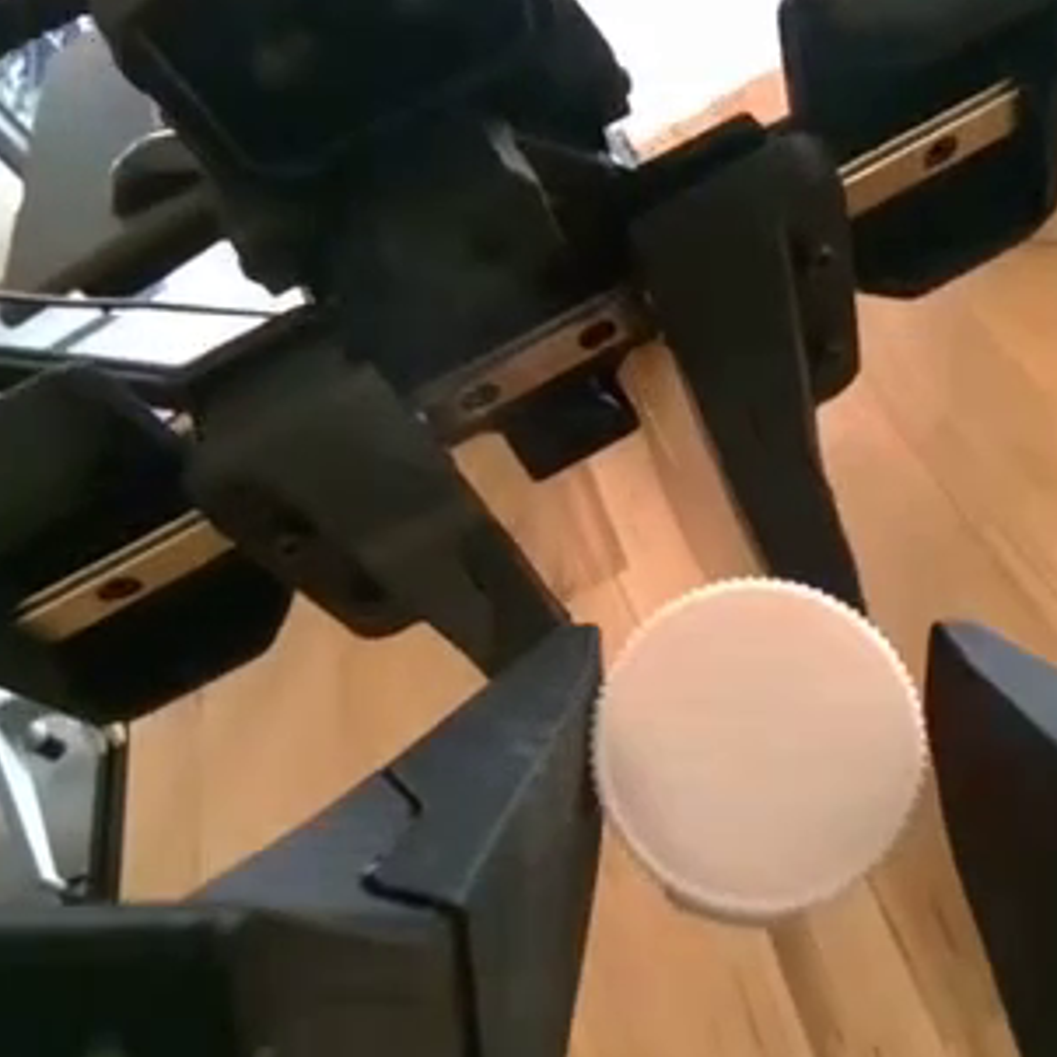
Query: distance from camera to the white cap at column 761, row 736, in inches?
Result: 3.7 inches
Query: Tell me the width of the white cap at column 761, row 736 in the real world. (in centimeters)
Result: 2.7 centimeters
